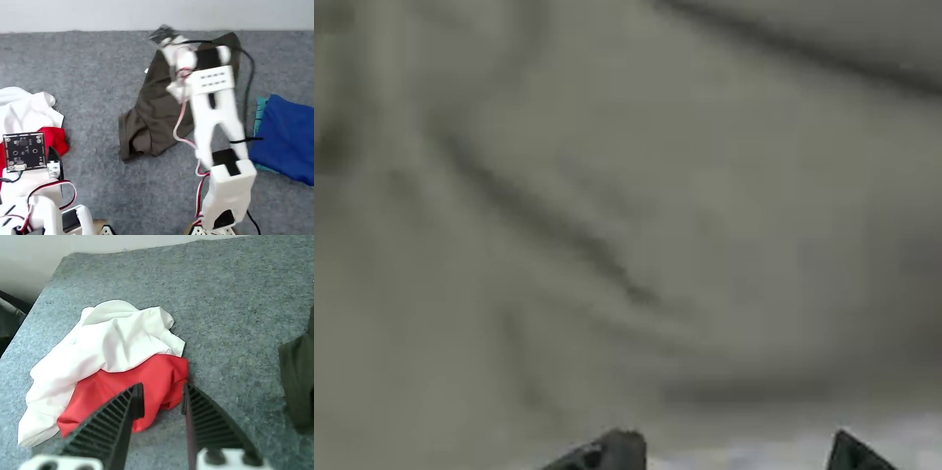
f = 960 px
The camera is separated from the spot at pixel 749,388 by 9.7 inches.
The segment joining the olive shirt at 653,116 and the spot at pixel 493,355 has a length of 2.8 inches.
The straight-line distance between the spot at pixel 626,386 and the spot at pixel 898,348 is 2.8 inches.
